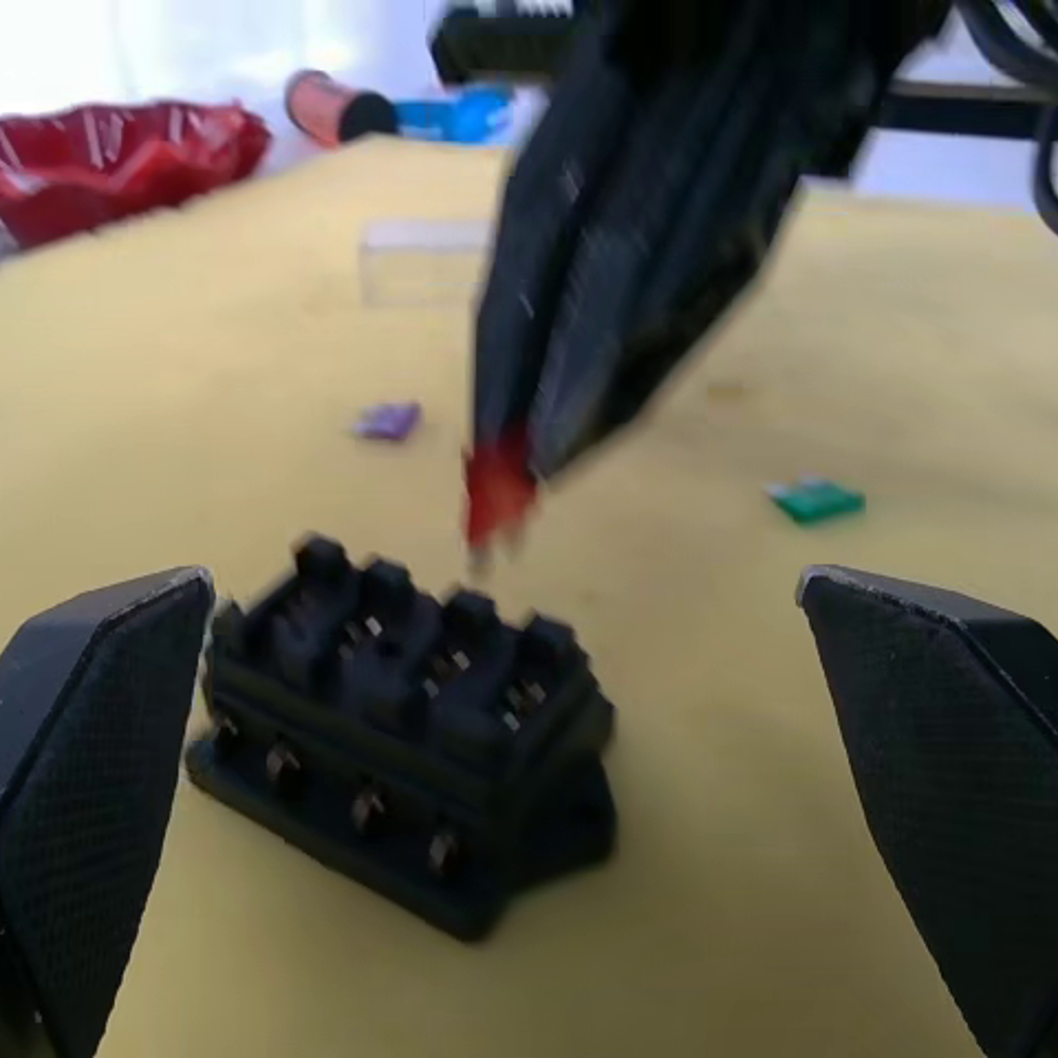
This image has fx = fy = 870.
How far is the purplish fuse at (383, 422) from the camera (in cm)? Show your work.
Real span ≈ 2.0 cm
Endpoints: (355, 422), (417, 422)
Span in the image = 417 - 355 = 62 px
Distance = focal length * real span / span in the image = 870 * 2.0 / 62 = 28.1 cm
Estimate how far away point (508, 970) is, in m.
0.13
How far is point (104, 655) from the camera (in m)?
0.07
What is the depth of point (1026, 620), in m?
0.08
